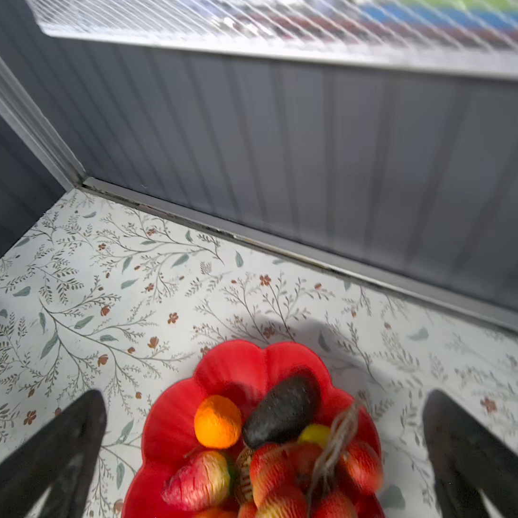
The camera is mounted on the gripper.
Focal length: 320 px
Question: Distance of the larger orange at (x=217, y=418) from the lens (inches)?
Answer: 13.2in or so.

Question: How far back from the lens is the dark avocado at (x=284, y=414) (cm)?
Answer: It's about 33.1cm away.

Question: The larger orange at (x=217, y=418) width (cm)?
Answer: It's about 5.0cm across.

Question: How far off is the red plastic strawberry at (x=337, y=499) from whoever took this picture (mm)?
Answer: Approximately 243mm.

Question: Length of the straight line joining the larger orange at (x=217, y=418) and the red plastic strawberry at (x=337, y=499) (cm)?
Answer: That's roughly 14.0cm.

